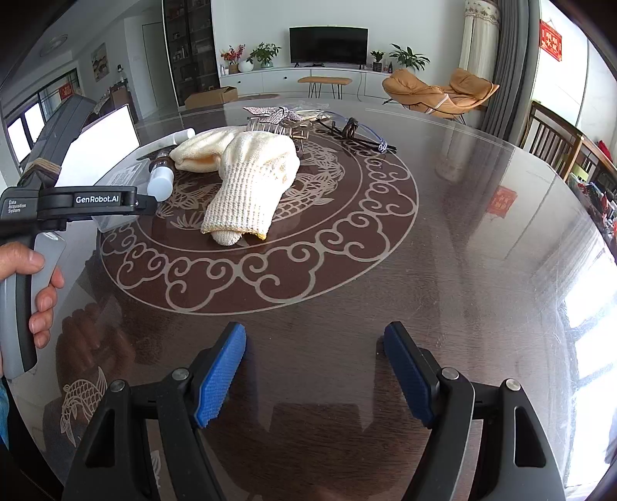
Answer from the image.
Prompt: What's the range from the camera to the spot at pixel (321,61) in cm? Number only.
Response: 198.6

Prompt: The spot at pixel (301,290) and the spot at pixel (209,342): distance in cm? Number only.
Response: 6.2

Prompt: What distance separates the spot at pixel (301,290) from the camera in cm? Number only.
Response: 13.9

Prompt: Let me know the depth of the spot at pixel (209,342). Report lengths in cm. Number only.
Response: 11.9

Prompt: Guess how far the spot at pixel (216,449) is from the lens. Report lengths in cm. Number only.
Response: 8.2

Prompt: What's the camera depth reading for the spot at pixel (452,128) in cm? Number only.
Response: 35.8

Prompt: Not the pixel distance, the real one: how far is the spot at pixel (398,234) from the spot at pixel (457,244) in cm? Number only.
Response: 5.1

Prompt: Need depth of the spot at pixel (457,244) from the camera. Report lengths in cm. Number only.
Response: 16.2

